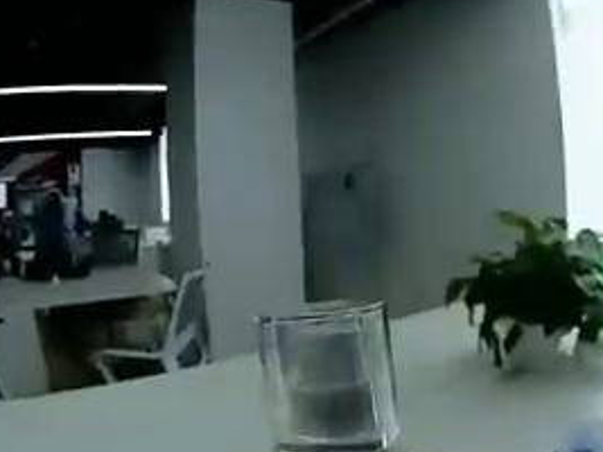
How far away from the viewer does the spot at (114, 249) sit?
A: 592 cm B: 372 cm C: 943 cm D: 1501 cm
B
distance from camera to the spot at (73, 326)?
A: 318 cm B: 223 cm
A
The spot at (57, 283) or the spot at (315, 71), which one's closer?
A: the spot at (315, 71) B: the spot at (57, 283)
B
From where this photo was taken, how far away is the spot at (290, 19)?
A: 136 cm B: 319 cm C: 209 cm
B
Ranking the spot at (195, 68) and the spot at (132, 181) by distance from the camera, which comes out farther?
A: the spot at (195, 68) B: the spot at (132, 181)
B
What's the straight distance from the spot at (315, 71) over to the spot at (73, 326)?
A: 775 cm B: 293 cm C: 1260 cm D: 476 cm
B
